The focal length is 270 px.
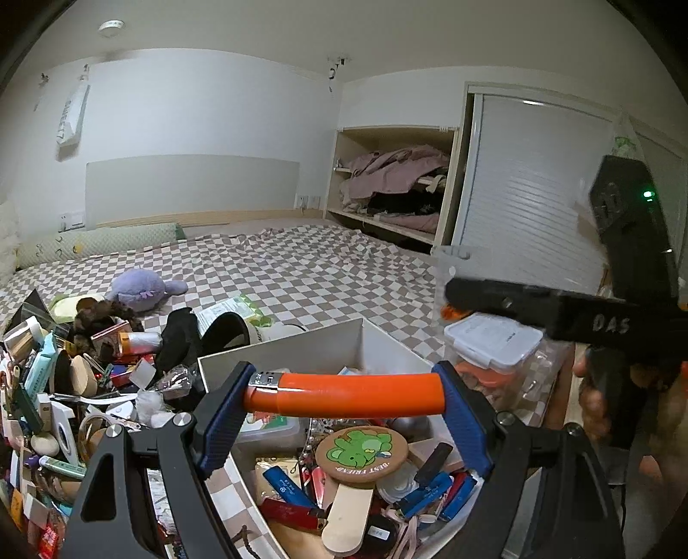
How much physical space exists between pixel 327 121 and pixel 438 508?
1.69m

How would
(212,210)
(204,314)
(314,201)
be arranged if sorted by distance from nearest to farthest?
(204,314) → (212,210) → (314,201)

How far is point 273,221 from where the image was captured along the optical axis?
134.4cm

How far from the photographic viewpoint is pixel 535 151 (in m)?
0.66

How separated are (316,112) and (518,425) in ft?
5.34

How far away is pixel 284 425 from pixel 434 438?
0.20m

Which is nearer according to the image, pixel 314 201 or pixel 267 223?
pixel 267 223

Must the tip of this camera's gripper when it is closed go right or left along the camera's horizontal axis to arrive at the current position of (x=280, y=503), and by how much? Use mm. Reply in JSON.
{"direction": "left", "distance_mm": 59}

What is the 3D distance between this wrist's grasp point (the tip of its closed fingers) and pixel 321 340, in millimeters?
256

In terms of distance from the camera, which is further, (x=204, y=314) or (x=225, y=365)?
(x=204, y=314)

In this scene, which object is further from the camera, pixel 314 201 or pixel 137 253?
pixel 314 201

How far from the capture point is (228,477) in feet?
0.80

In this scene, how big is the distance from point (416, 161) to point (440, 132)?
20.0 centimetres

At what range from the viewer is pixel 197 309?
0.57m

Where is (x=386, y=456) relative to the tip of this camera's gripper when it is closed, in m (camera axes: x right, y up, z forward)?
(0.044, -0.122, 0.090)

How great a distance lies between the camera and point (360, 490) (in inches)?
7.75

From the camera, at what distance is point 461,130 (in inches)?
32.97

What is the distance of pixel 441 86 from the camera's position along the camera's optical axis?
0.83 meters

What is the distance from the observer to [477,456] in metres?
0.06

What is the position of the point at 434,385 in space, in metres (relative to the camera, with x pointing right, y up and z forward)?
(0.037, -0.037, 0.098)

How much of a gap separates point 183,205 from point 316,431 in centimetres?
121.6

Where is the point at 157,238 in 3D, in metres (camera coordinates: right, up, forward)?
(-0.782, 0.239, 0.909)

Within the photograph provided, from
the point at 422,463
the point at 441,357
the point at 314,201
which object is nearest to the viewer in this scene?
the point at 422,463

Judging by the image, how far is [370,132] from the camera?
1244mm

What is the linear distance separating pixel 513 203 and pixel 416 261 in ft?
1.53

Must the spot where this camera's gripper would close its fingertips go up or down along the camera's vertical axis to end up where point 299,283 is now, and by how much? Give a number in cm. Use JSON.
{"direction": "up", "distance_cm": 7.0}

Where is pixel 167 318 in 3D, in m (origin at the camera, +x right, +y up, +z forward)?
(-0.382, -0.051, 0.489)
